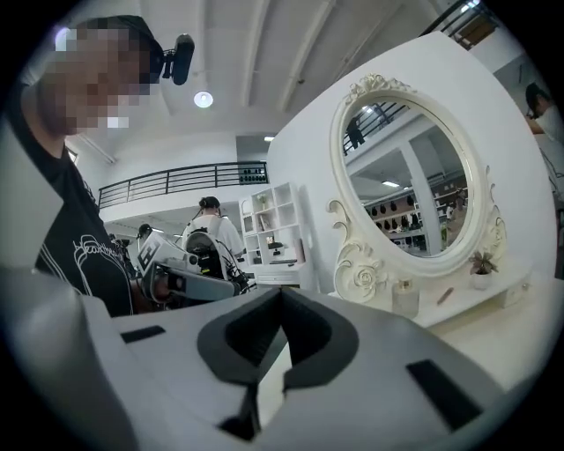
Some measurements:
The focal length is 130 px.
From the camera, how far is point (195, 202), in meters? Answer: Around 3.16 m.
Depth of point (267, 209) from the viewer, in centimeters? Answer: Around 199 cm.
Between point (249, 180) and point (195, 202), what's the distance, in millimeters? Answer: Around 1673 mm.
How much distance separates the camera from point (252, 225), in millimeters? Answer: Around 2140 mm.
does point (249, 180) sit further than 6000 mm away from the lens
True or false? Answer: False.
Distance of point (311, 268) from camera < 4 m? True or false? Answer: True.
